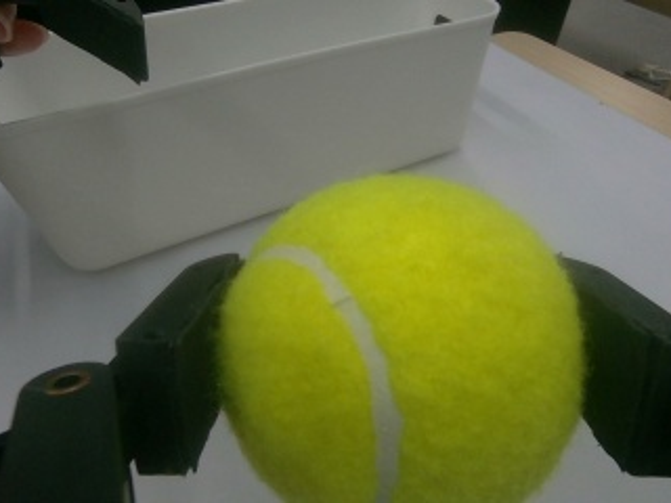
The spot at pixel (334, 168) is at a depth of 0.275 m.
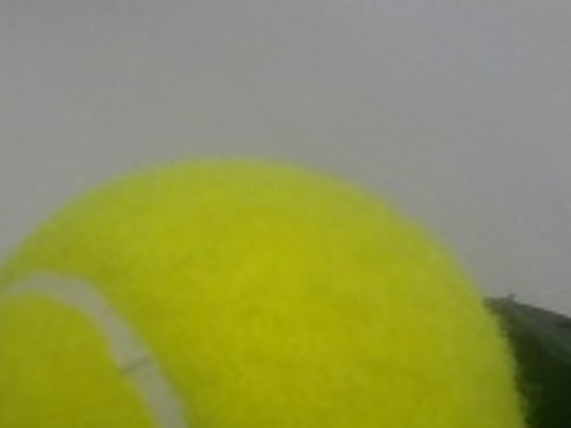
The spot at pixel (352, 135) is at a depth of 0.172 m.
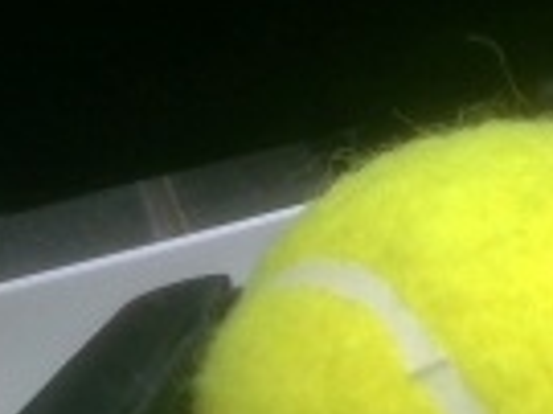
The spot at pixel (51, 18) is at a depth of 1.181 m.
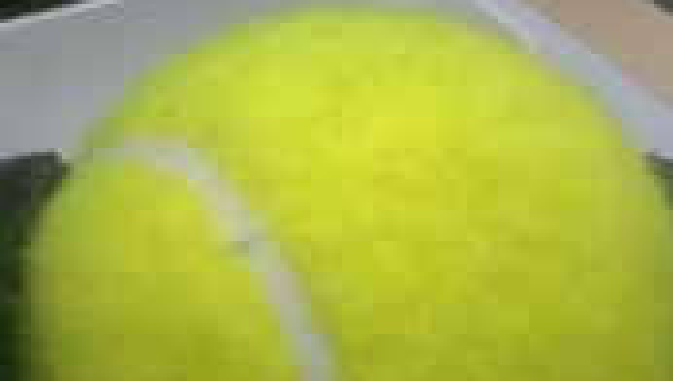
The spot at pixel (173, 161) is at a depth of 0.072 m.
